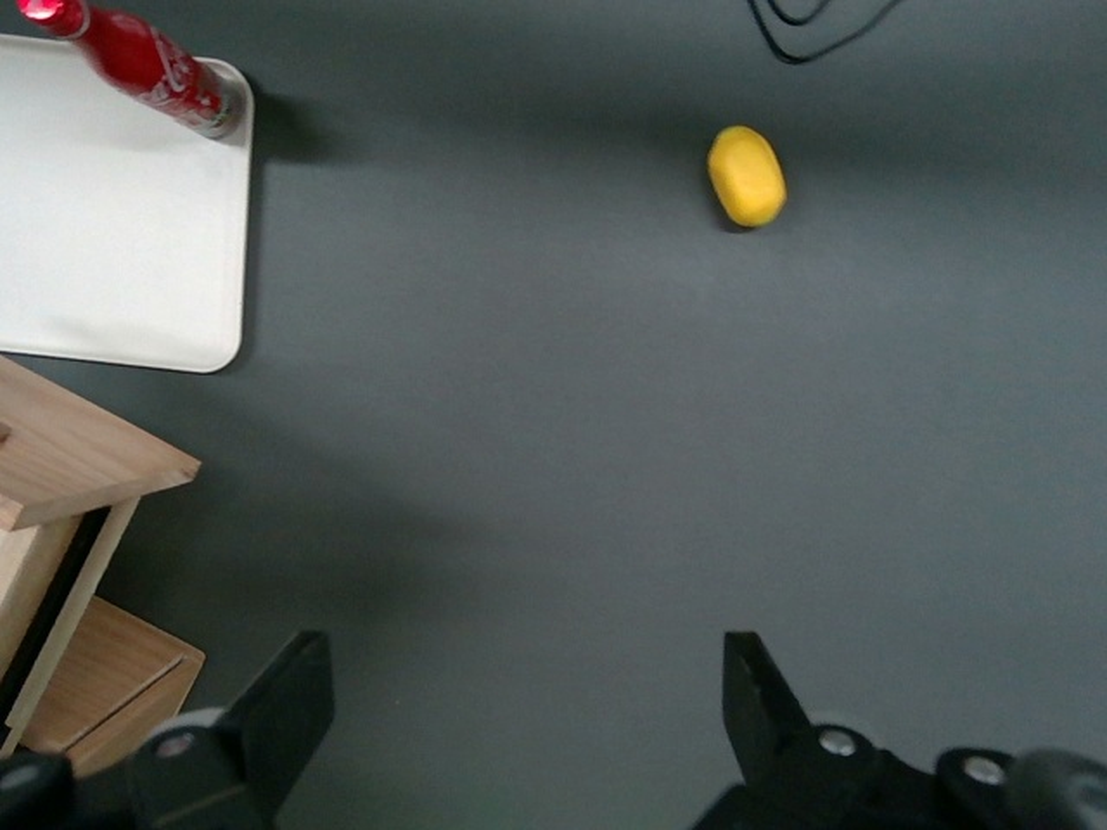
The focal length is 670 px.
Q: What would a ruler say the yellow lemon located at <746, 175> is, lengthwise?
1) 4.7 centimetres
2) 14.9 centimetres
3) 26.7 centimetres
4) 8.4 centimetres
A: 4
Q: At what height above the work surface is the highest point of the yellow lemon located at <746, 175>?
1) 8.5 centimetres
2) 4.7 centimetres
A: 2
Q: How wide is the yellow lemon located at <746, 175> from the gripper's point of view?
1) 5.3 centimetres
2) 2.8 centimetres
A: 1
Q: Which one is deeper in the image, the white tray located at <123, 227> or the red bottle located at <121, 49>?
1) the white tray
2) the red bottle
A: 1
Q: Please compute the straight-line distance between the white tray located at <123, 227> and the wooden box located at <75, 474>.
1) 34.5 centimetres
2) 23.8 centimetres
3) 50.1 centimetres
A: 1
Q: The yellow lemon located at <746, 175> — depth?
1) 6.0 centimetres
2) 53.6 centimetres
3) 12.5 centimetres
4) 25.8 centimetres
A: 2
